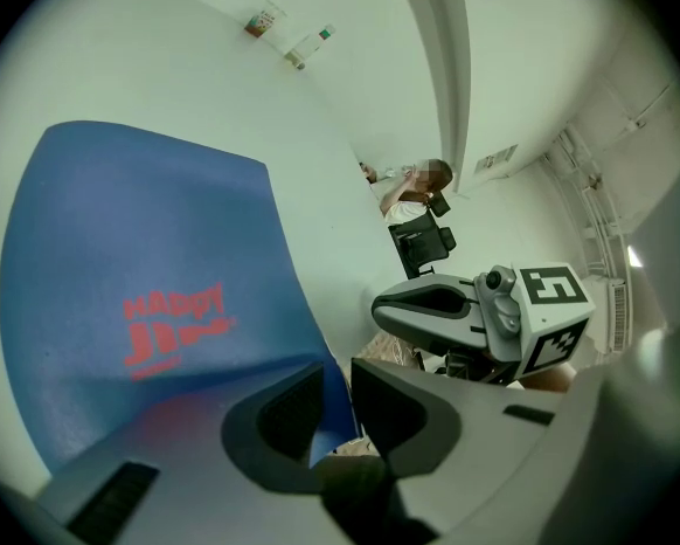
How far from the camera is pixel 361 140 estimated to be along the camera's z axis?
3.492ft

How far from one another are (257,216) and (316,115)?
0.380 m

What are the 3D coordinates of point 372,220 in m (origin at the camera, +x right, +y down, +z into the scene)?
(0.066, -0.107, 0.354)

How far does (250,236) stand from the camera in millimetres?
115

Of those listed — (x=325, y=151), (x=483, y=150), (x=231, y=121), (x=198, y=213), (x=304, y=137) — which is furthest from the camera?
(x=483, y=150)

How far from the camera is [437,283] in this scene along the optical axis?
0.170 metres

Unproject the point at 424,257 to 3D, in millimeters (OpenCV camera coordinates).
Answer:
(1250, -216, 2480)

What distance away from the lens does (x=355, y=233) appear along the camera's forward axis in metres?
0.259

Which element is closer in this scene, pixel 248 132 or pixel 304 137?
pixel 248 132

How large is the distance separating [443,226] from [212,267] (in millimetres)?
3068

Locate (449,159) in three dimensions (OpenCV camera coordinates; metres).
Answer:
(1.193, -1.228, 1.572)

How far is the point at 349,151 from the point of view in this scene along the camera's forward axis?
0.429 m

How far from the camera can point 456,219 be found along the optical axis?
7.989 ft

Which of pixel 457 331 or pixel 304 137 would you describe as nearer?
pixel 457 331

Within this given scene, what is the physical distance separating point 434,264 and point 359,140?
220.8 centimetres

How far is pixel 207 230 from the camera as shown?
7.9 cm

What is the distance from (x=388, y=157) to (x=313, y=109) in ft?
4.102

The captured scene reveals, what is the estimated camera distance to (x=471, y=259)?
2370 millimetres

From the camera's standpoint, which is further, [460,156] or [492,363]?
[460,156]

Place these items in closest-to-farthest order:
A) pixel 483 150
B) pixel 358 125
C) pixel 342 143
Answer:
1. pixel 342 143
2. pixel 358 125
3. pixel 483 150

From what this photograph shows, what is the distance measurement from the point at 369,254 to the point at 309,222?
0.139 metres

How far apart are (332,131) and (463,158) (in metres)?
1.752

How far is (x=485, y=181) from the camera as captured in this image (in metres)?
2.122
